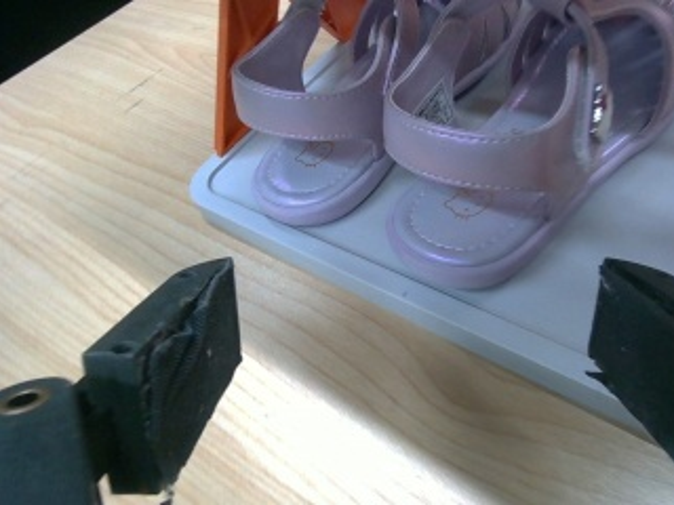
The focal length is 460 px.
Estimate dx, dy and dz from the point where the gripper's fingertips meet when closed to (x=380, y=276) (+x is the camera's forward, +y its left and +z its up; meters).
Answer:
(0.054, 0.003, -0.002)

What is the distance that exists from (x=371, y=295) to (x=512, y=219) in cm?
5.9

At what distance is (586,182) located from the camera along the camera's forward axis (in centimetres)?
16.3

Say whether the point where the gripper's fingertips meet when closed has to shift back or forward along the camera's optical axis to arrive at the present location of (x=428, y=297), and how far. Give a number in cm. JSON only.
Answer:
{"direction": "forward", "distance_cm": 4.4}

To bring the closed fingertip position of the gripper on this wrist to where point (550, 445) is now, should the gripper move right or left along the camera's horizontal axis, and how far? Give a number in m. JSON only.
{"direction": "right", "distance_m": 0.042}

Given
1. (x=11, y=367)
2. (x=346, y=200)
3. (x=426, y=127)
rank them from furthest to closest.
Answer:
(x=11, y=367), (x=346, y=200), (x=426, y=127)

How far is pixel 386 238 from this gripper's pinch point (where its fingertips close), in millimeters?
67

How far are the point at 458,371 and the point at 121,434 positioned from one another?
0.347ft

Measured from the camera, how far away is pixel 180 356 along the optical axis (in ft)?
0.245

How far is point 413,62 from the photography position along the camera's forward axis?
15.6 centimetres

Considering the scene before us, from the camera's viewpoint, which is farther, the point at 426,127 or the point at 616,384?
the point at 426,127

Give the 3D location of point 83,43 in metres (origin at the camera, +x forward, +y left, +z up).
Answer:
(0.417, 0.220, 0.183)

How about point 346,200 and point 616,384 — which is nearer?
point 616,384

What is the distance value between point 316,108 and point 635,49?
0.122 metres

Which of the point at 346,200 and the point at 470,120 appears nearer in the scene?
the point at 346,200

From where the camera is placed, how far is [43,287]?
0.231m

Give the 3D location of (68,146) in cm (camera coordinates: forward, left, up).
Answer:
(31.0, 17.2, 6.9)

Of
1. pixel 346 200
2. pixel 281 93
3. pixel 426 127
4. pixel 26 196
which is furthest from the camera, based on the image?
pixel 26 196

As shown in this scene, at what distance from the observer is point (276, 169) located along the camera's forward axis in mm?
198

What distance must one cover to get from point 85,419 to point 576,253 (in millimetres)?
146

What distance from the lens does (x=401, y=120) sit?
138 mm

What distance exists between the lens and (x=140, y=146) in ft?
0.940

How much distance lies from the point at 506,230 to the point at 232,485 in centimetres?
12.5

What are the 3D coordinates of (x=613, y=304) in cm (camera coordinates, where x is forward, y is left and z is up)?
(8.4, -5.4, -1.0)

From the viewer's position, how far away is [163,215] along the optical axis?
0.238m

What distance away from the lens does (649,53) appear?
0.531 feet

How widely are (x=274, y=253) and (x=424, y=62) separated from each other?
95mm
